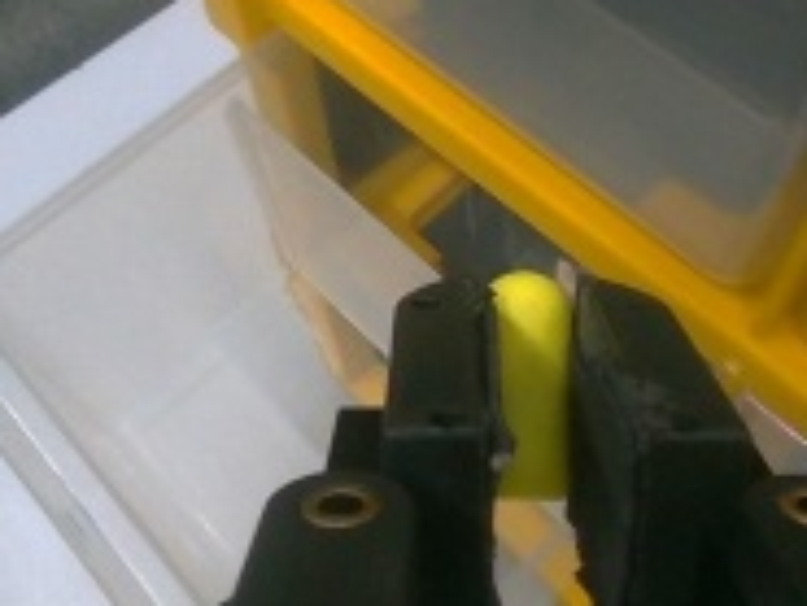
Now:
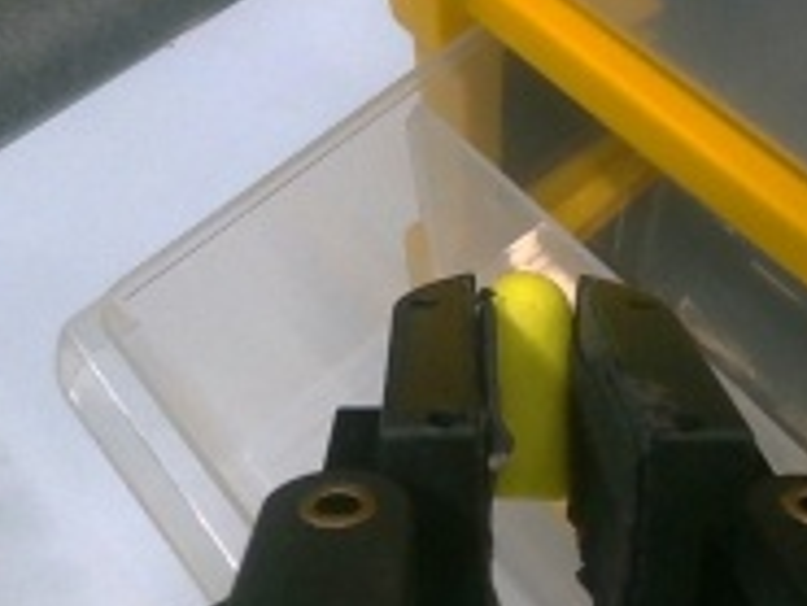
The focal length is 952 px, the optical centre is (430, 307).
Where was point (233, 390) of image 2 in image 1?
[101, 360]
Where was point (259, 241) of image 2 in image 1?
[100, 222]
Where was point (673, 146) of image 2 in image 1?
[425, 119]
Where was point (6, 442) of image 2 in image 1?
out of view
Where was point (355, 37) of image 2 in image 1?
hidden
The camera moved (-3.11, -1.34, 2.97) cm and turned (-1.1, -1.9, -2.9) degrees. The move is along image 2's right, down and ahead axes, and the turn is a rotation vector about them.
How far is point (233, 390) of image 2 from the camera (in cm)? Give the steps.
Same point in image 1: (101, 360)
Lens distortion: small
Corrected for the turn = (101, 360) rotated by (1.1, 1.9, 2.9) degrees = (134, 325)
Shift in x = 134 − 233 = -99 px
Pixels from centre = 134 − 430 = -296 px
Depth = (focal length × move right − pixels from centre × move ahead) ÷ shift = (952 × (-3.11) − (-296) × 2.97) ÷ (-99) = (-2960.72 − (-879.12)) ÷ (-99) = -2081.6 ÷ (-99) = 21.0 cm
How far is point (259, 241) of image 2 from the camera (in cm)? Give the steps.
Same point in image 1: (100, 222)
Lens distortion: small
Corrected for the turn = (100, 222) rotated by (1.1, 1.9, 2.9) degrees = (139, 189)
Shift in x = 139 − 259 = -120 px
Pixels from centre = 139 − 430 = -291 px
Depth = (focal length × move right − pixels from centre × move ahead) ÷ shift = (952 × (-3.11) − (-291) × 2.97) ÷ (-120) = (-2960.72 − (-864.27)) ÷ (-120) = -2096.45 ÷ (-120) = 17.5 cm
